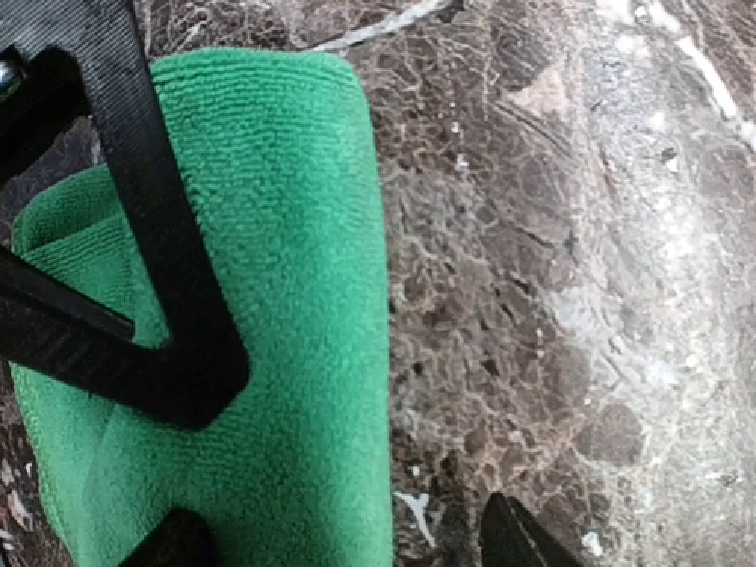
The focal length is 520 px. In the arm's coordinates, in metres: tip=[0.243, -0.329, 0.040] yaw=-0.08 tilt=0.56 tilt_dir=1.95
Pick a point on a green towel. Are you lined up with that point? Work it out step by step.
Green towel: pixel (285, 478)
Going straight down, the gripper lands at: (347, 529)
Offset right in the picture ≈ -0.007 m
Offset up in the picture ≈ 0.014 m
Picture right, in the arm's axes = (cos(yaw), sin(yaw)) = (cos(-0.08), sin(-0.08)) = (0.997, -0.080)
Picture up, in the arm's axes = (-sin(yaw), cos(yaw)) = (0.080, 0.997)
Move = offset right · picture right + offset up · picture up = -0.007 · (0.997, -0.080) + 0.014 · (0.080, 0.997) = (-0.006, 0.015) m
New position = tip + move = (0.243, -0.329) + (-0.006, 0.015) = (0.237, -0.314) m
Length of the move = √((-0.006)² + 0.015²) = 0.016 m
Lined up (within 0.02 m)? 0.016 < 0.02, so yes
